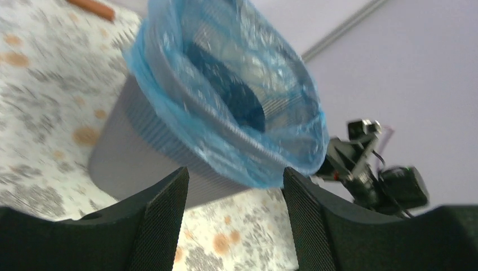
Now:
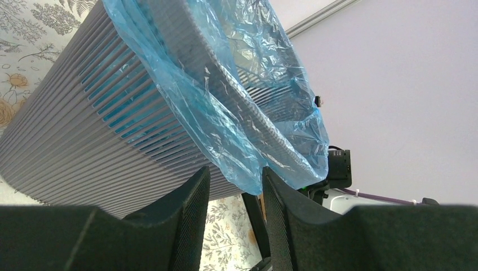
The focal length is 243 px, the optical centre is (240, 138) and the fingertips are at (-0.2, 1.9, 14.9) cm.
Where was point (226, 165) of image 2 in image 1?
[214, 161]
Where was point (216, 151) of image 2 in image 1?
[202, 150]
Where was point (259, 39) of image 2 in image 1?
[267, 59]
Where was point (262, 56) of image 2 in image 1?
[272, 73]
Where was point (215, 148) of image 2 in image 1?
[201, 148]
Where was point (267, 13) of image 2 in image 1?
[270, 36]
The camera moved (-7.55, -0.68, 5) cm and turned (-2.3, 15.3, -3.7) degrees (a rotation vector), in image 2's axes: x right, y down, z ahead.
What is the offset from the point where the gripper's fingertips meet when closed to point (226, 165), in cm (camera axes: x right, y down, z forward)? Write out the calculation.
Same point in image 1: (214, 161)
Lens distortion: small
Corrected for the turn = (214, 161) rotated by (2.3, -15.3, 3.7) degrees = (144, 148)
Disparity in x = 144 - 226 = -82 px
Pixels from centre = 144 - 240 = -96 px
Depth = (focal length * move right - pixels from centre * move ahead) / disparity = (243 * (-7.55) - (-96) * 5) / (-82) = (-1834.65 - (-480)) / (-82) = -1354.65 / (-82) = 16.5 cm
Right of the camera = (x - centre x) * depth / focal length = (226 - 240) * 16.5 / 243 = -1.0 cm
Down from the camera = (y - centre y) * depth / focal length = (165 - 138) * 16.5 / 243 = 1.8 cm
From the fingertips = (right, down, depth) - fingertips = (-1.0, 1.8, 16.5) - (-0.2, 1.9, 14.9) = (-0.8, -0.1, 1.6) cm
Would closing now pinch that exact spot? maybe
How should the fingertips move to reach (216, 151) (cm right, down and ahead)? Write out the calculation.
Same point in image 1: (202, 150)
Lens distortion: small
Corrected for the turn = (202, 150) rotated by (2.3, -15.3, 3.7) degrees = (131, 136)
Disparity in x = 131 - 216 = -85 px
Pixels from centre = 131 - 240 = -109 px
Depth = (focal length * move right - pixels from centre * move ahead) / disparity = (243 * (-7.55) - (-109) * 5) / (-85) = (-1834.65 - (-545)) / (-85) = -1289.65 / (-85) = 15.2 cm
Right of the camera = (x - centre x) * depth / focal length = (216 - 240) * 15.2 / 243 = -1.5 cm
Down from the camera = (y - centre y) * depth / focal length = (151 - 138) * 15.2 / 243 = 0.8 cm
From the fingertips = (right, down, depth) - fingertips = (-1.5, 0.8, 15.2) - (-0.2, 1.9, 14.9) = (-1.3, -1.1, 0.3) cm
Would closing now pinch that exact spot? maybe
